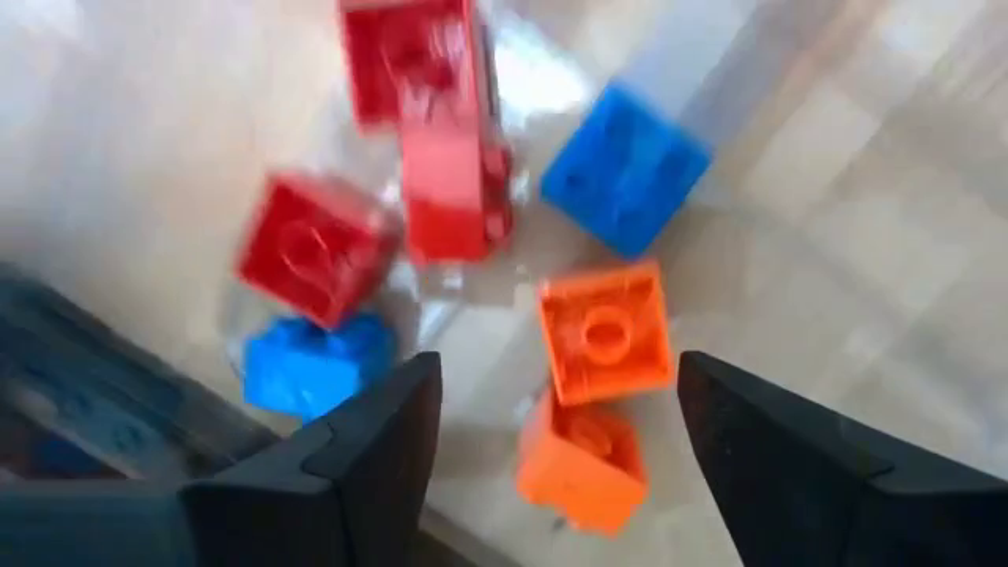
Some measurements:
Q1. Is the red-orange square block @ (604, 315) less than 1 centimeter in width?
A: No B: Yes
A1. A

Q2. Compared to the red-orange square block @ (604, 315), which way vertically is the blue block @ (632, 164) in the image, down or up?
A: up B: down
A2. A

Q3. Would the blue block @ (632, 164) be too wide for fingers opened to 7 centimeters?
A: Yes B: No
A3. B

